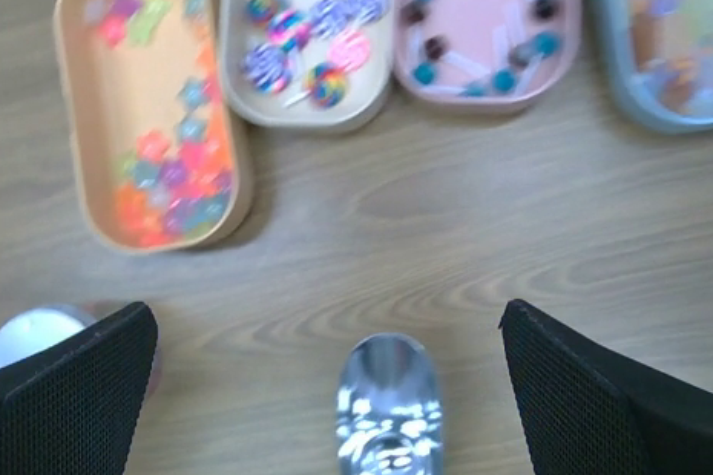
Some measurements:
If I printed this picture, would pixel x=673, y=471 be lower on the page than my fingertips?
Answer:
yes
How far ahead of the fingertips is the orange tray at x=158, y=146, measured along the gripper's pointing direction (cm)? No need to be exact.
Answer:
23 cm
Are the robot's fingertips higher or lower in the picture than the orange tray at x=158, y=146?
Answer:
lower
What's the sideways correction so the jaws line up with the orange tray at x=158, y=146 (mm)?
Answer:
120 mm left
